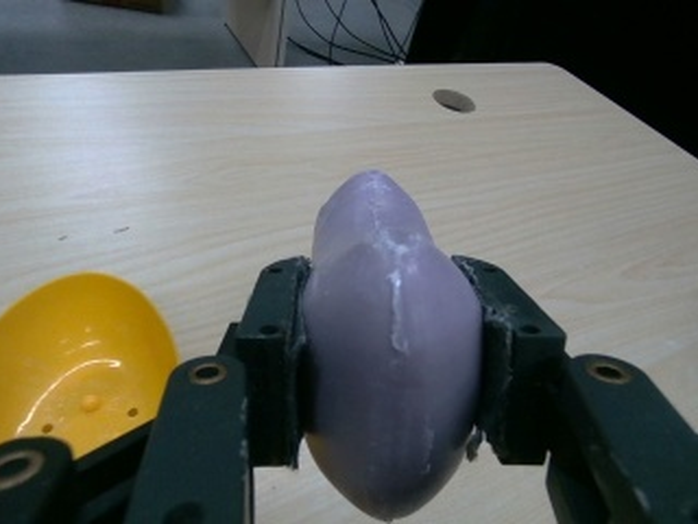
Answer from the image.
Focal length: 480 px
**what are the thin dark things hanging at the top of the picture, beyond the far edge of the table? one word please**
cables

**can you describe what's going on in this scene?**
a dark gripper is holding a smooth, rounded purple object over a light-coloured table. a shiny yellow, hollow piece with small holes in it sits to the left. past the table there's a grey floor and a dark area on the right.

**How much distance separates the camera from the glossy yellow shell at column 51, row 378? In cm, please.**
Close to 20.2cm.

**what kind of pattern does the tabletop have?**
it has a pale wood grain pattern with fine streaks running across it.

